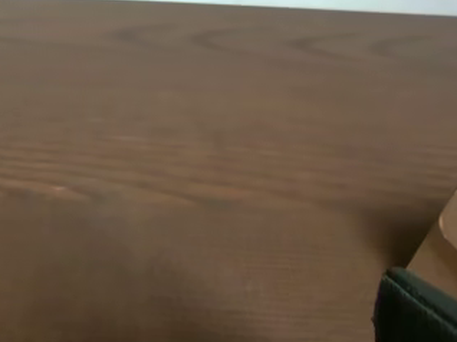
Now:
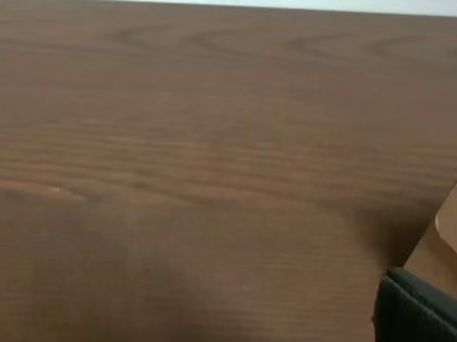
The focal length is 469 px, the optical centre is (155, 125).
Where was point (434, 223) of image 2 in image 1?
[438, 223]
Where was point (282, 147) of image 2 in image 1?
[285, 146]
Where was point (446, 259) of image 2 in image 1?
[450, 259]
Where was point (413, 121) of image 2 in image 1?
[416, 121]
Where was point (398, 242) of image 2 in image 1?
[402, 242]
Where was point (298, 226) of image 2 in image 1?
[301, 226]
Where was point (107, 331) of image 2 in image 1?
[110, 330]
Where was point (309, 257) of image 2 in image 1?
[312, 257]
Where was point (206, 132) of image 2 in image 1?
[209, 132]
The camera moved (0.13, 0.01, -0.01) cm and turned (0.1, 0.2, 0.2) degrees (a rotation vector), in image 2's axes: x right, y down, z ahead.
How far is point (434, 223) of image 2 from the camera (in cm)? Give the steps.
In image 1: (438, 223)
Lens distortion: small
Corrected for the turn = (438, 223) rotated by (-0.1, -0.2, -0.2) degrees = (436, 223)
Shift in x = 436 − 434 = 2 px, too small to triangulate
Estimated depth ≈ 23.5 cm
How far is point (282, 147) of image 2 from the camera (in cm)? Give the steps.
In image 1: (285, 146)
Lens distortion: small
Corrected for the turn = (285, 146) rotated by (-0.1, -0.2, -0.2) degrees = (283, 146)
Shift in x = 283 − 282 = 1 px, too small to triangulate
Estimated depth ≈ 38.2 cm
